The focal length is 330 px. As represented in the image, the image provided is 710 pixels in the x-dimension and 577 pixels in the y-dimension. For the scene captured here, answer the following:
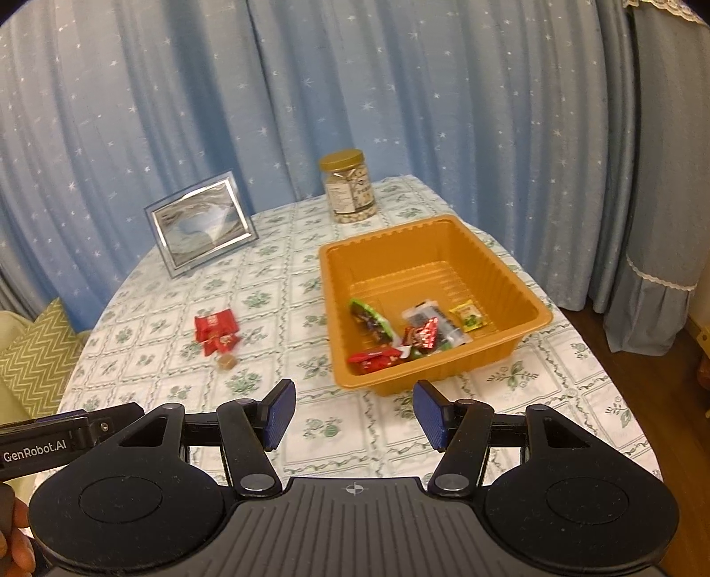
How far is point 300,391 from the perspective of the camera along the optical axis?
36.5 cm

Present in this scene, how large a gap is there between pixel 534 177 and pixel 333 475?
1.167 metres

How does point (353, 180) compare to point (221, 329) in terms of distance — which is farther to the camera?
point (353, 180)

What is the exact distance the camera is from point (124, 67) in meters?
0.577

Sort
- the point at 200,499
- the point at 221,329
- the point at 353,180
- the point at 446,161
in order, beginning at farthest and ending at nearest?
the point at 446,161, the point at 353,180, the point at 221,329, the point at 200,499

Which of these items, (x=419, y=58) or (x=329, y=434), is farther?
(x=419, y=58)

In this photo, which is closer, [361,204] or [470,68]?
[361,204]

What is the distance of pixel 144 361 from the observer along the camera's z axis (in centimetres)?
47.1

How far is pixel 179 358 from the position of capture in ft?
1.503

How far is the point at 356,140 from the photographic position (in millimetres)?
847

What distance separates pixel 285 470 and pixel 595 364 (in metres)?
0.343

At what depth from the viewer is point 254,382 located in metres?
0.393

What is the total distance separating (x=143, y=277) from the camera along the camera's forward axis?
730 millimetres

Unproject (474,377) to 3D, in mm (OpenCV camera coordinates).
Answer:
(126, 73, 327)

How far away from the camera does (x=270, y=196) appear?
2.866 ft

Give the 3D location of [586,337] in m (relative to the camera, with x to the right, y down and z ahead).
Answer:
(1.021, 0.133, 1.199)

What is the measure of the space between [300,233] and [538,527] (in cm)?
70.4

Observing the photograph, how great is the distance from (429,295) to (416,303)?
0.082 feet

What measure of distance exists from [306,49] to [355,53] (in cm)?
13.6

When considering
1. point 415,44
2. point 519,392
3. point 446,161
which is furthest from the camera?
point 446,161

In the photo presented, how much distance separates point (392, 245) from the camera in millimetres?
492

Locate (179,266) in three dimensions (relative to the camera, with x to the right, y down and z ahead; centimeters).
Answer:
(-38.5, -9.1, 65.7)

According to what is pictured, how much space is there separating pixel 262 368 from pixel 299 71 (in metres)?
0.779
